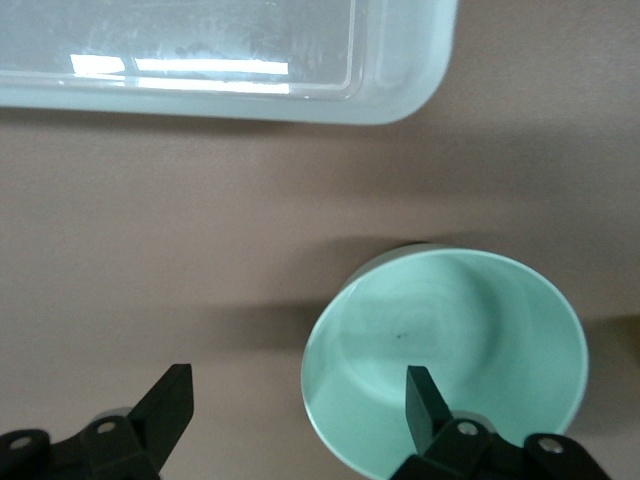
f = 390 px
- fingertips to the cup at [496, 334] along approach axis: 39 mm
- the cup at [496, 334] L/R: right
